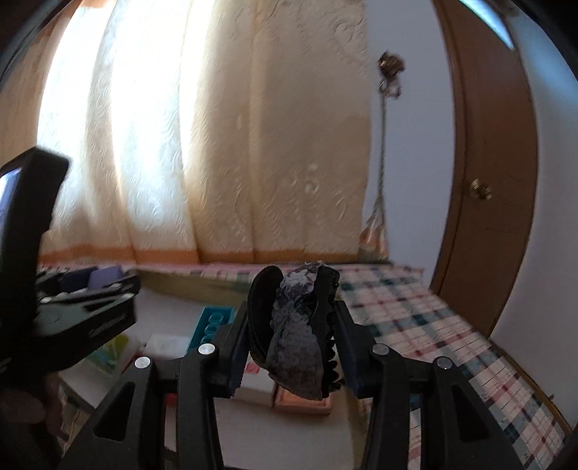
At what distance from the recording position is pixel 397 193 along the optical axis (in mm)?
465

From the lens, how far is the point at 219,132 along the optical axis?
0.309 meters

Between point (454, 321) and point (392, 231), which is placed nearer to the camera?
point (454, 321)

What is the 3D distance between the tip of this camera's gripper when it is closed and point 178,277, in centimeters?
19.5

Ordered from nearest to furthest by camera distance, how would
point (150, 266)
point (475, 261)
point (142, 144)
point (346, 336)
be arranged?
point (346, 336) < point (142, 144) < point (150, 266) < point (475, 261)

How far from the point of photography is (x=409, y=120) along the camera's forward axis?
407 millimetres

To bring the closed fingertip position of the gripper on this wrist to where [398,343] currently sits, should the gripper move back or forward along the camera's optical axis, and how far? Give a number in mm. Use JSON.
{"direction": "forward", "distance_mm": 99}

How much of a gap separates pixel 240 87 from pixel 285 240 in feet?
0.929

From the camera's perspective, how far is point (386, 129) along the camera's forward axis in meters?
0.406

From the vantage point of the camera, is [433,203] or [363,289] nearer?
[363,289]

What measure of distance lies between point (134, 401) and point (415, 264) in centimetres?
64.9

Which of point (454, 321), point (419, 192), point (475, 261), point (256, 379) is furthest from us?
point (475, 261)

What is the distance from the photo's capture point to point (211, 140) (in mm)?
315

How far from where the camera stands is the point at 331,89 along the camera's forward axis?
0.295 metres

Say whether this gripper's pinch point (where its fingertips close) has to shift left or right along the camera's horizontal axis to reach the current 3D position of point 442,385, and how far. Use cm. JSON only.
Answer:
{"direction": "right", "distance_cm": 5.0}

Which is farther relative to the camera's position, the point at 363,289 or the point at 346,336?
the point at 363,289

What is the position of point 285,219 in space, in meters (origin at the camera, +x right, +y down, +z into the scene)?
(-0.011, -0.052, 0.386)

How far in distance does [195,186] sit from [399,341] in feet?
1.275

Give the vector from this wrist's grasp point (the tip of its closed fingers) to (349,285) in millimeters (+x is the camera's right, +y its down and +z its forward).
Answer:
(94, 24, 228)

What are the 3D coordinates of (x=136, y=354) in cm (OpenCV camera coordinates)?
(-14.2, 9.7, 15.1)

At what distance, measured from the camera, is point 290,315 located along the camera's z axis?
0.323ft

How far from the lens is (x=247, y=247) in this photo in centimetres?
39.9

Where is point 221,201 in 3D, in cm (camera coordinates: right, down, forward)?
(-11.9, -8.0, 35.8)

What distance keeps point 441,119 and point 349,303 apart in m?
0.544

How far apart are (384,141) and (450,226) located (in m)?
0.343

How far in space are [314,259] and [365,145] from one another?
9.32 inches

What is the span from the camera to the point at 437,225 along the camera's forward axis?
529 millimetres
